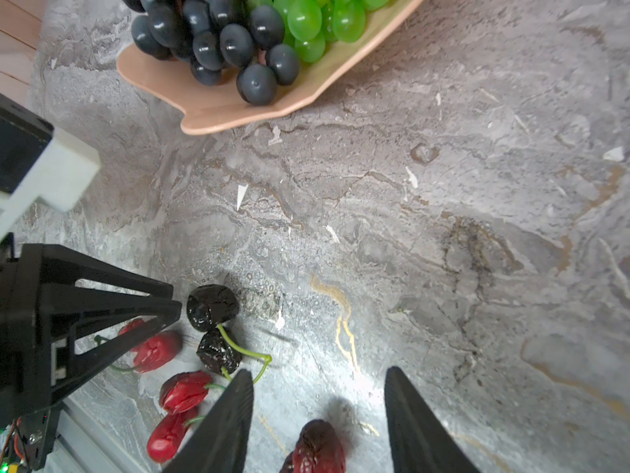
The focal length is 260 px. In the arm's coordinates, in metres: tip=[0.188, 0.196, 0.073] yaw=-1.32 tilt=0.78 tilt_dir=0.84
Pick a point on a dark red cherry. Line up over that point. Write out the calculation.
Dark red cherry: pixel (319, 448)
Where the gripper would land: (366, 344)
Gap right in the image ≈ -0.018 m
Gap up in the image ≈ -0.042 m
Image right, in the arm's axes = (cos(yaw), sin(yaw)) = (cos(-1.32), sin(-1.32)) = (0.248, -0.969)
Image up, in the arm's axes = (-sin(yaw), cos(yaw)) = (0.969, 0.248)
Move = gap right * image right + gap up * image up = -0.018 * (0.248, -0.969) + (-0.042) * (0.969, 0.248) = (-0.045, 0.007) m
New position = tip + move = (0.188, 0.196) + (-0.045, 0.007) = (0.143, 0.203) m
Distance to move = sqrt((-0.045)^2 + 0.007^2) = 0.046 m
Lined up to begin with (within 0.02 m)? 0.046 >= 0.02, so no
